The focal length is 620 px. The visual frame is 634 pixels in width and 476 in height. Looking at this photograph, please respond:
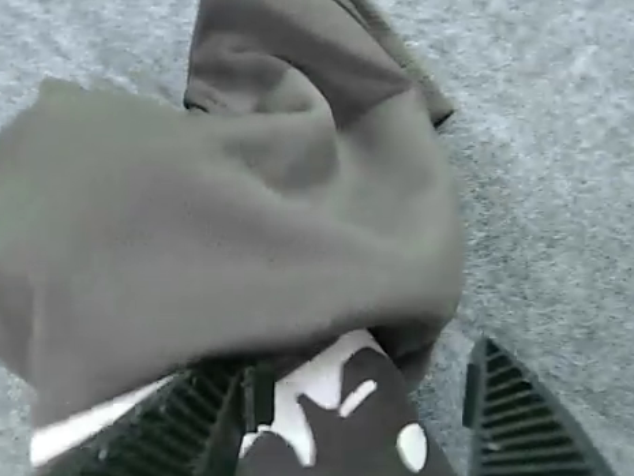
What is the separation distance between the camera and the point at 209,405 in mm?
104

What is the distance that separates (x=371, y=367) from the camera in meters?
0.135

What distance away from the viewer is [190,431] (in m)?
0.097

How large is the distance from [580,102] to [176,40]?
0.371ft

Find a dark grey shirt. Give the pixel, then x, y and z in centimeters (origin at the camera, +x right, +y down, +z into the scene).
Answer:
(216, 216), at (-2.0, -0.4, 12.1)

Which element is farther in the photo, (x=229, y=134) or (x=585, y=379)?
(x=585, y=379)

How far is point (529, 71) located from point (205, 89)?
0.291ft

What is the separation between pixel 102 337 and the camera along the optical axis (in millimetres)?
119

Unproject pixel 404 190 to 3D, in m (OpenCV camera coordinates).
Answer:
(0.020, -0.011, 0.146)

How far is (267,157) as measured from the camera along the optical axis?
13.0 centimetres

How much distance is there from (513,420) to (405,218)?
0.054m

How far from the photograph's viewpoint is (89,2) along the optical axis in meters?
0.172

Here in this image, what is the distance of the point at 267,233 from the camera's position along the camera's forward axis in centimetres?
12.3

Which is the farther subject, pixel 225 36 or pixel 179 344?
pixel 225 36

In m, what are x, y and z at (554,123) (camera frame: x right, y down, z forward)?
(0.065, -0.032, 0.174)

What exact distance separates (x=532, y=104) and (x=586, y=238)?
0.041 meters

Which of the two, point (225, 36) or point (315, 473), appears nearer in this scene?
point (315, 473)

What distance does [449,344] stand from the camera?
0.184 m
